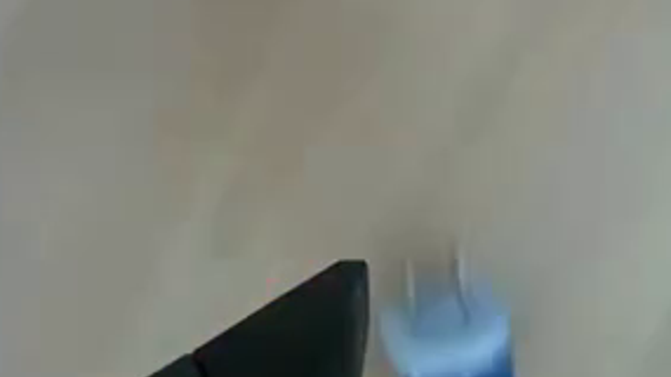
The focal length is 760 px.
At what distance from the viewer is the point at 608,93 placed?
195 mm

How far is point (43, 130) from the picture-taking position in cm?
17.6

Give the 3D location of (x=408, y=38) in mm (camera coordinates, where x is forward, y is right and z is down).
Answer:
(182, 18, -36)

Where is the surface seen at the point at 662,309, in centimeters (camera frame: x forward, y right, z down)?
(22.1, 10.0, 3.7)

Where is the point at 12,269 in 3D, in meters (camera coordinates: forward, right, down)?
(0.185, -0.071, 0.018)

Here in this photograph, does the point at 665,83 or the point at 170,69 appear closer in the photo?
the point at 170,69

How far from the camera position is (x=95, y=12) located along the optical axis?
0.558 feet

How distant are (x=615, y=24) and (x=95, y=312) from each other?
14.7 cm

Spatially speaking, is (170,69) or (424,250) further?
(424,250)

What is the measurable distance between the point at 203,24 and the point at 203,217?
1.79 inches

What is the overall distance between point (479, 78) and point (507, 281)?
0.191 feet

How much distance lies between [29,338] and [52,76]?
62 millimetres

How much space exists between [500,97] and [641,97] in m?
0.04

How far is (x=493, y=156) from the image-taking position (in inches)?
7.70

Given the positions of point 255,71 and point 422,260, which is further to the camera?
point 422,260

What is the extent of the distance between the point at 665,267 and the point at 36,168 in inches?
6.66

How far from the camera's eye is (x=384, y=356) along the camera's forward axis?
209 mm

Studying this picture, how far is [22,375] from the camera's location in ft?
0.64

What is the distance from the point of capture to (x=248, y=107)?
0.596 ft

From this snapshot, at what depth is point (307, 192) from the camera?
0.625 ft

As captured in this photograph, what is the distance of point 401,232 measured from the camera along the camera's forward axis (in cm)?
19.8
